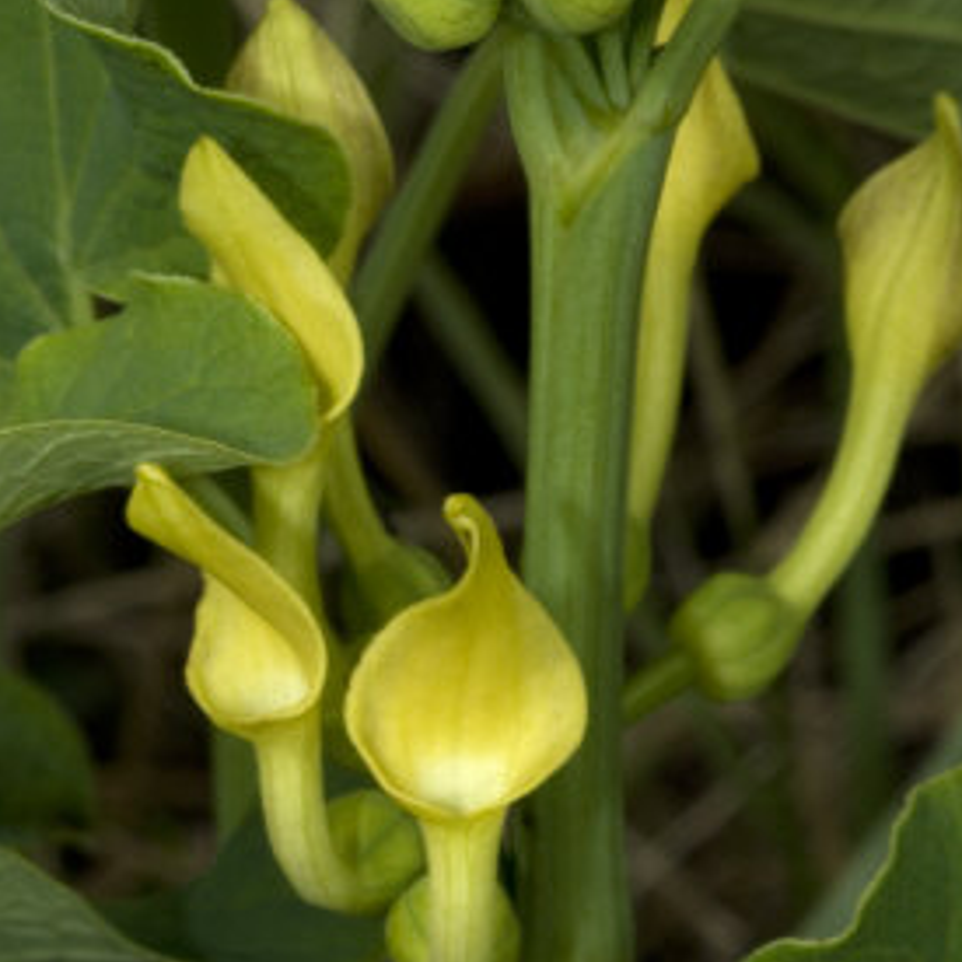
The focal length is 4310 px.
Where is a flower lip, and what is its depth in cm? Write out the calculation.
Position in the image: (467, 690)
Endpoints: (442, 820), (487, 515)
Apparent size = √((487 - 442)² + (820 - 515)²) = 308 px
Real size ≈ 1.2 cm
Depth = focal length · real size / apparent size = 4310 · 1.2 / 308 = 16.8 cm
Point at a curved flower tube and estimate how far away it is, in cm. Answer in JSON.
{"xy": [669, 274], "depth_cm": 19.9}
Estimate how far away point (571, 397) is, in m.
0.184
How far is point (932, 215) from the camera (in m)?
0.191
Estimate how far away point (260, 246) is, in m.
0.177
